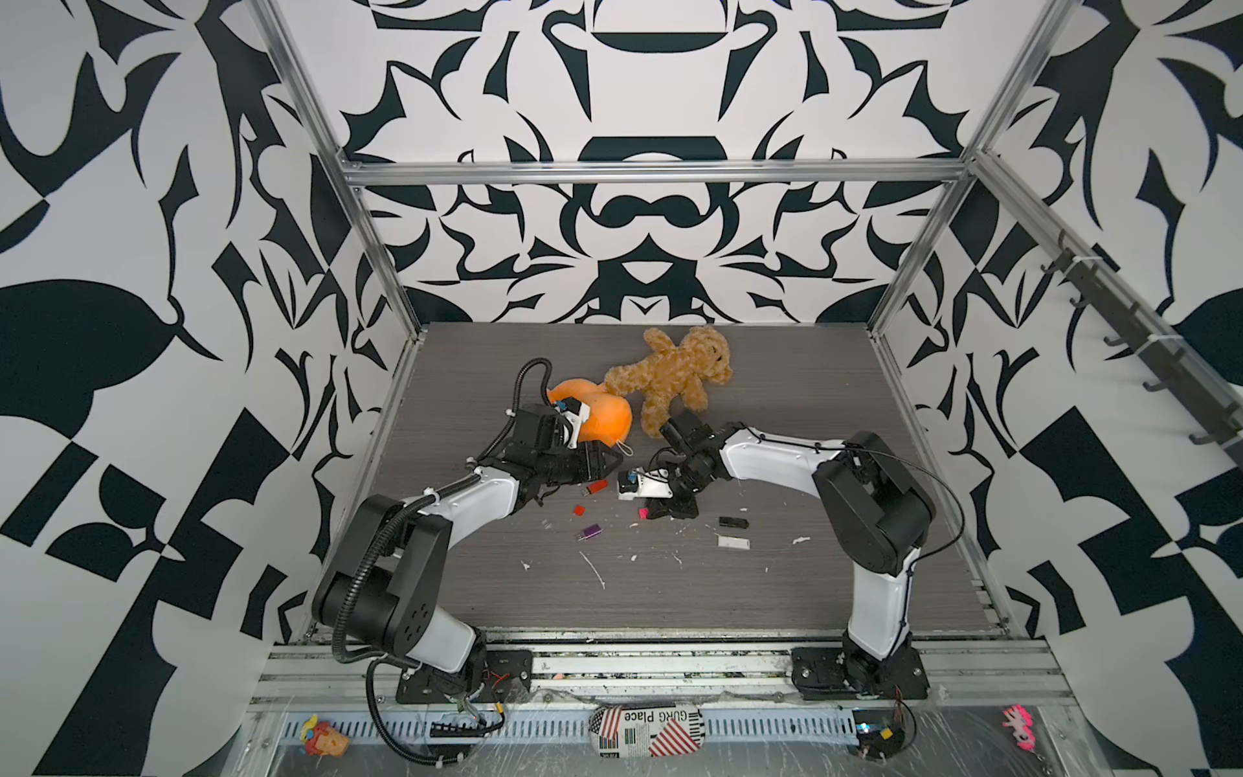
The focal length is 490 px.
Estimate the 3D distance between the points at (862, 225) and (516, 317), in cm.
82.7
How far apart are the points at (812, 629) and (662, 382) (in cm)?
52.1
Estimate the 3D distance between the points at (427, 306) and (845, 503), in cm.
105.0
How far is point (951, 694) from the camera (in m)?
0.739
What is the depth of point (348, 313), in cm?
99.9
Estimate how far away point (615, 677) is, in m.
0.764
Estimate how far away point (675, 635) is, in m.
0.810
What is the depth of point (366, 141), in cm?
90.8
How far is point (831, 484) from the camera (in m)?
0.510
